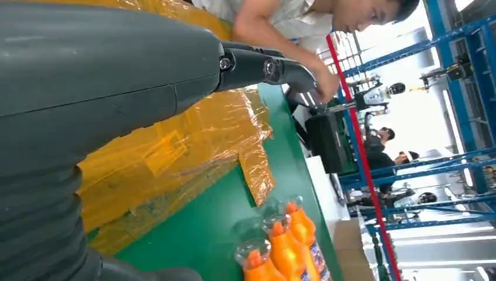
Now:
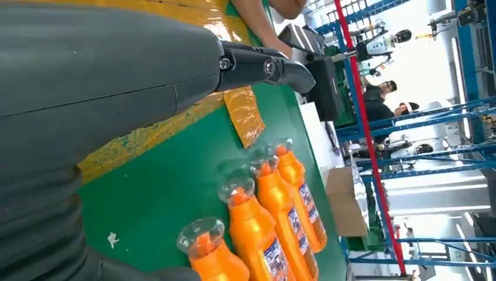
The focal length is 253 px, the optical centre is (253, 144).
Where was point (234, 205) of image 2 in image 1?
[250, 269]
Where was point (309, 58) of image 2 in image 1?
[312, 112]
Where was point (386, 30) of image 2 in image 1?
[381, 83]
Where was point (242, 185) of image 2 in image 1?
[258, 248]
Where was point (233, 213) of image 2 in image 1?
[248, 277]
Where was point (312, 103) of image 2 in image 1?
[318, 156]
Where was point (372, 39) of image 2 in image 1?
[368, 90]
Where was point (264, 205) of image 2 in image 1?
[278, 268]
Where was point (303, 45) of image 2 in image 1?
[309, 103]
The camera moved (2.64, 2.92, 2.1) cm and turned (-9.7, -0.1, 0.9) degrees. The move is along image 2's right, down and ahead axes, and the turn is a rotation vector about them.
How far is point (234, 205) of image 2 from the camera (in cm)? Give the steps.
In image 1: (250, 269)
Lens distortion: small
Without the rotation = (250, 269) rotated by (9.7, 0.1, -0.9) degrees = (252, 219)
Parallax in x = 252 - 234 = 18 px
Pixels from centre = 252 - 253 = -1 px
Depth = (focal length * move right - pixels from centre * move ahead) / parallax = (253 * 2.64 - (-1) * 2.1) / 18 = (667.92 - (-2.1)) / 18 = 670.02 / 18 = 37.2 cm
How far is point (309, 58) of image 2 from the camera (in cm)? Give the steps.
In image 1: (312, 112)
Lens distortion: small
Without the rotation = (312, 112) rotated by (9.7, 0.1, -0.9) degrees = (314, 66)
Parallax in y = 66 - 58 = 8 px, too small to triangulate
Depth ~ 92.4 cm
